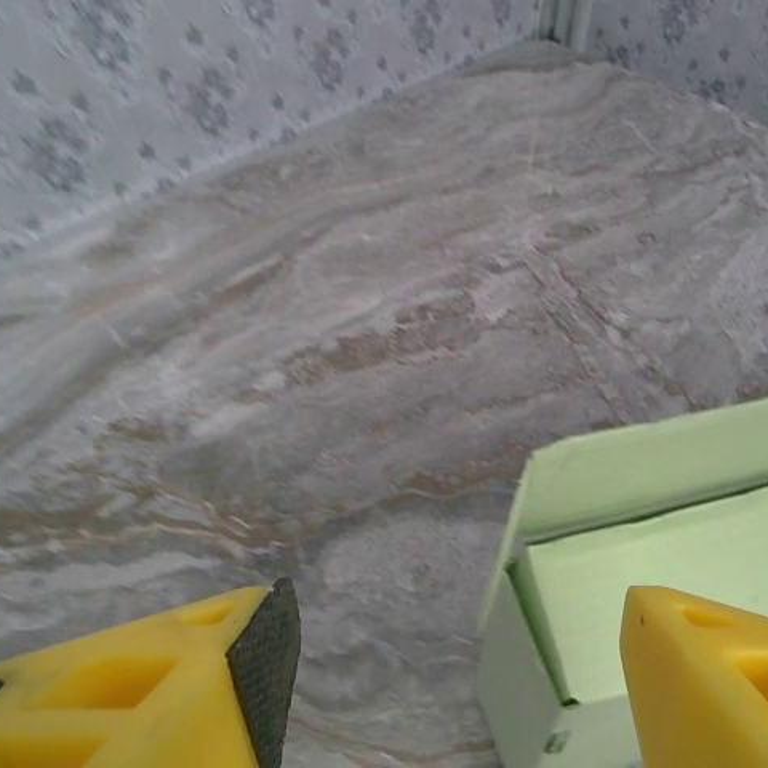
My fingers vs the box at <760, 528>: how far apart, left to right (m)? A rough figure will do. Close to 0.08 m to the right.
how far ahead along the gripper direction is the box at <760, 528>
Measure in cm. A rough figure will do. Around 7 cm to go.
